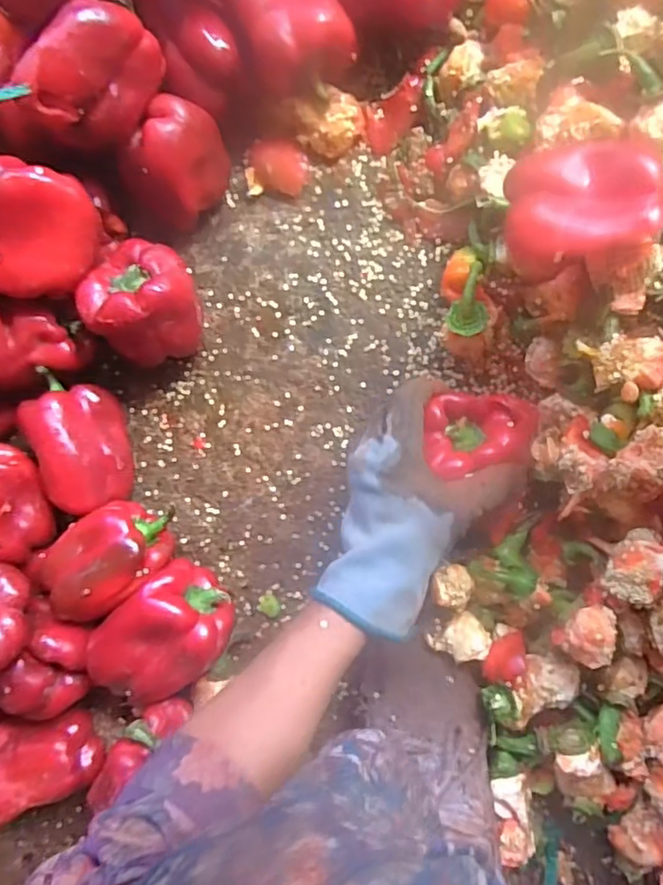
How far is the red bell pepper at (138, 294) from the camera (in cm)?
42.2
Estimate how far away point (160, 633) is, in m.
0.398
